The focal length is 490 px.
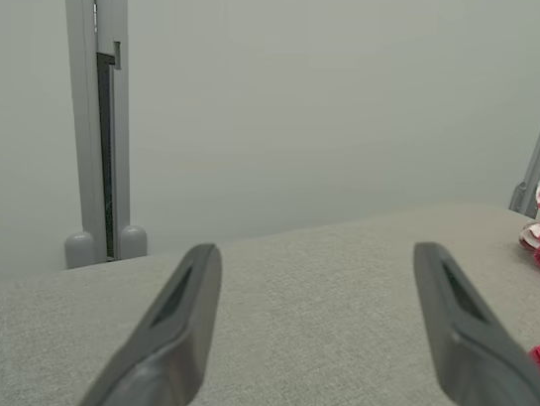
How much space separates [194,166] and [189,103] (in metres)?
0.098

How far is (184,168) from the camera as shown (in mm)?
770

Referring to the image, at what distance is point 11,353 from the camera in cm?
31.2

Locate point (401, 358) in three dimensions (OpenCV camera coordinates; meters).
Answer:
(0.090, 0.106, 0.319)

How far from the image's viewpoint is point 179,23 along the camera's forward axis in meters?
0.679

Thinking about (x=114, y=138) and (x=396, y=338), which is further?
(x=114, y=138)

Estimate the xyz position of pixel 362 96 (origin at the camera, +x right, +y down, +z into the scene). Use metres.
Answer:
(0.167, -0.190, 0.866)

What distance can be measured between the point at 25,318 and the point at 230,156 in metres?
0.482

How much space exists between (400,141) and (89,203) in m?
0.576

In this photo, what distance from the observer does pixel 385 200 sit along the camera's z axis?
1.001m

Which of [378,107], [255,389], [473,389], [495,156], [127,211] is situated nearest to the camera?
[473,389]

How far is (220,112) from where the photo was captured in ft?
2.482

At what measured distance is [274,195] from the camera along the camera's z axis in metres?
0.865

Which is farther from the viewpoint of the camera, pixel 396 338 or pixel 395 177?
pixel 395 177

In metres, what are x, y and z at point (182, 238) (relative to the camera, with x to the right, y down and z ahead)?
(-0.140, 0.059, 0.820)

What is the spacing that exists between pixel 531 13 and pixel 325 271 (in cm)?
86.8

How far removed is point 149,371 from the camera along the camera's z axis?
0.243 feet

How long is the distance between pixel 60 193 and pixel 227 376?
1.618 feet

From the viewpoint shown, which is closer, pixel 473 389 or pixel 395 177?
pixel 473 389

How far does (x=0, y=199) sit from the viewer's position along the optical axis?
0.664m

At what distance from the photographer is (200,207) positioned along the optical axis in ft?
2.662

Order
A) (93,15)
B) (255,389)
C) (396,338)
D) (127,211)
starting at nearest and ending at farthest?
(255,389), (396,338), (93,15), (127,211)

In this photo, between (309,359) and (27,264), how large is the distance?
1.765 feet
